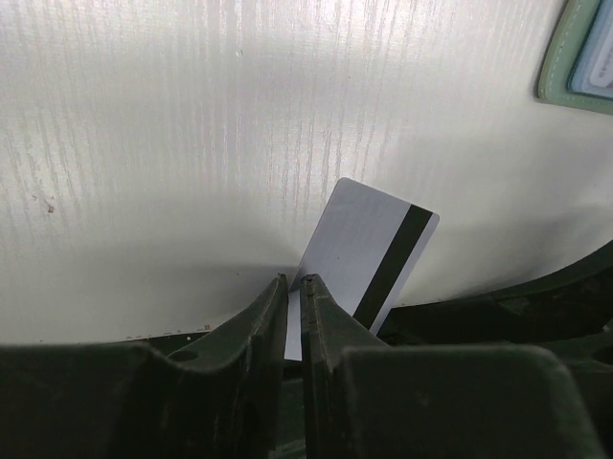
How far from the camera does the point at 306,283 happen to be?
13.5 cm

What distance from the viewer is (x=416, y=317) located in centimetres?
18.2

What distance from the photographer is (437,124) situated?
0.473 ft

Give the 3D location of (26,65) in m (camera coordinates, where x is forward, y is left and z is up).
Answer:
(0.097, 0.074, 0.044)

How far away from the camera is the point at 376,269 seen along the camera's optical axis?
16.4cm

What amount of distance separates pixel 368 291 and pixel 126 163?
0.109 metres

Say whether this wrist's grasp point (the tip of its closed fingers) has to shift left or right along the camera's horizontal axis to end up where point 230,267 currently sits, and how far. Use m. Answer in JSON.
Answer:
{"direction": "left", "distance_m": 0.023}

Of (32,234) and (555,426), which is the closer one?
(555,426)

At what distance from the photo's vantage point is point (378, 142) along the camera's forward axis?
0.457 ft

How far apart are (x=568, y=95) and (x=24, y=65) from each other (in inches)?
7.54

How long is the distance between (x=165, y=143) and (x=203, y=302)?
0.061 metres

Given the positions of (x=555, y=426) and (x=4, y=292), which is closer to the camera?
(x=555, y=426)

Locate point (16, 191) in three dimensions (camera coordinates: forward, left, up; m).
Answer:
(0.108, 0.085, 0.012)

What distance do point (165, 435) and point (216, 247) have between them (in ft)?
0.317

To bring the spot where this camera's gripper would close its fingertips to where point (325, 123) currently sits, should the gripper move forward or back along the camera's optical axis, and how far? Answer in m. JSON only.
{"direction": "back", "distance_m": 0.020}

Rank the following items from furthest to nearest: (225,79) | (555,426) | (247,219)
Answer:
(247,219) > (225,79) > (555,426)

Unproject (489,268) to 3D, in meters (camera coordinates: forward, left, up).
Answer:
(0.188, -0.091, -0.017)

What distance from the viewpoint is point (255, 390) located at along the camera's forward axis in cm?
8.6

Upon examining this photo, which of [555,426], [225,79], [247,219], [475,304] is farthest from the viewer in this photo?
[475,304]

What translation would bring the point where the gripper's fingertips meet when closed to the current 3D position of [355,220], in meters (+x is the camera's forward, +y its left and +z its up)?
(0.001, -0.025, 0.024)

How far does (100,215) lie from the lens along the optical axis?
0.387 ft

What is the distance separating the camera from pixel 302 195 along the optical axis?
138mm

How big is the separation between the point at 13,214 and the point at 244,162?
0.231 ft

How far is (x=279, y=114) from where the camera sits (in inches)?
4.86

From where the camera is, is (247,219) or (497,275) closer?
(247,219)

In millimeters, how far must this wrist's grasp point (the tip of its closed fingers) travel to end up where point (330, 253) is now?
19

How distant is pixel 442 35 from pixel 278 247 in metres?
0.096
